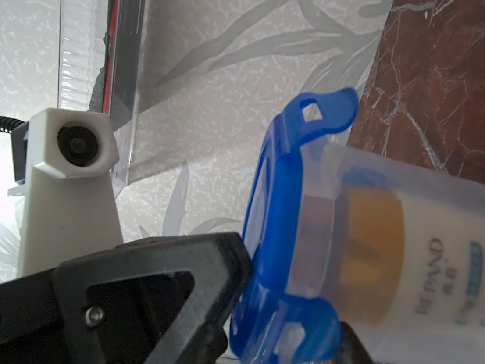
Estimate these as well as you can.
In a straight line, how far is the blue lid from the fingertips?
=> It's 1.1 cm.
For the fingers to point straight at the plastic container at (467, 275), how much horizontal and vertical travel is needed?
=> 6.3 cm right and 1.5 cm up, roughly.
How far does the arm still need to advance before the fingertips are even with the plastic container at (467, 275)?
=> 0.8 cm more.
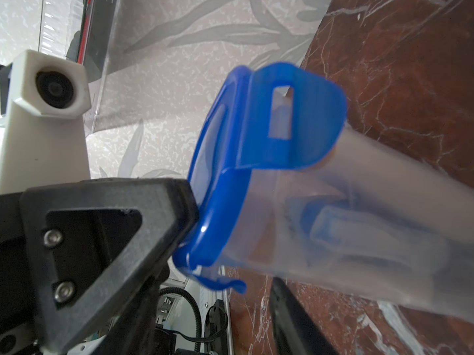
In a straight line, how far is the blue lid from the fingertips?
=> It's 6.2 cm.
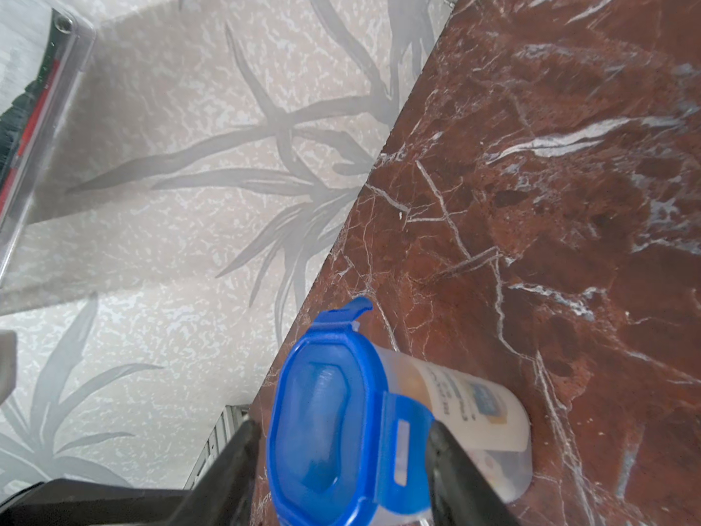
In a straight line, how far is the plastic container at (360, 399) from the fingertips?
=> It's 4.4 cm.
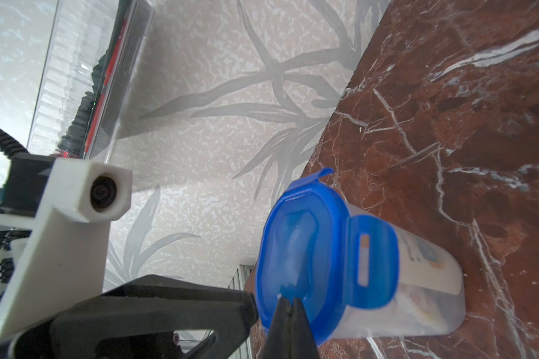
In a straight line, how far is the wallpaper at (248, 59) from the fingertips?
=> It's 40.8 cm.
